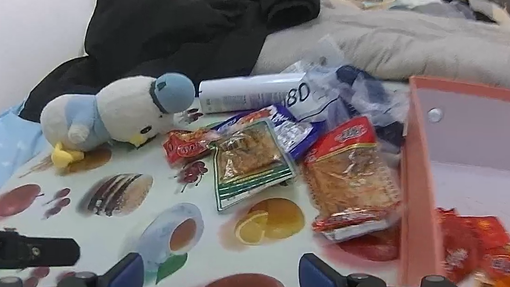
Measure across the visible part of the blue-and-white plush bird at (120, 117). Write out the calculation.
Physical size: about 9.7 cm
Opposite edges: (111, 83), (127, 142)
Size in pixels = sqrt((127 - 111)^2 + (142 - 83)^2) = 61 px
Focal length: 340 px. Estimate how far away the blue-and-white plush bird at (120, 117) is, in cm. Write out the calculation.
Depth = focal length * physical size / size in pixels = 340 * 9.7 / 61 = 54.1 cm
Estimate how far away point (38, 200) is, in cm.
46.5
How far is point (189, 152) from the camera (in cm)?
48.4
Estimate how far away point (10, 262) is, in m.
0.157
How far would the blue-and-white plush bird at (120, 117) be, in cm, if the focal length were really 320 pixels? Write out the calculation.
Depth = focal length * physical size / size in pixels = 320 * 9.7 / 61 = 50.9 cm
